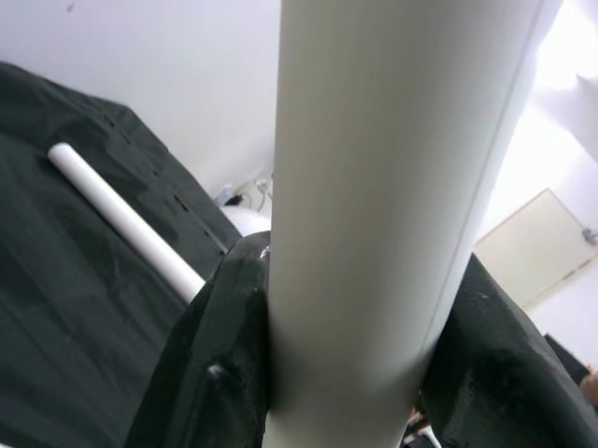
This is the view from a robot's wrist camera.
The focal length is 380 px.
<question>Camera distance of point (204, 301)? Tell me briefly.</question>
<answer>Roughly 64 mm.</answer>
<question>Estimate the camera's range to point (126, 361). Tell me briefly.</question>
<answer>Looks like 280 mm.</answer>
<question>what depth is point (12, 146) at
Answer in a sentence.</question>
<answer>Its depth is about 349 mm.</answer>
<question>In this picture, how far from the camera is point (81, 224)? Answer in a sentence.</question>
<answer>It's 349 mm away.</answer>
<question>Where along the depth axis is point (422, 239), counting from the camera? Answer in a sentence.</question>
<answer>I'd say 55 mm.</answer>
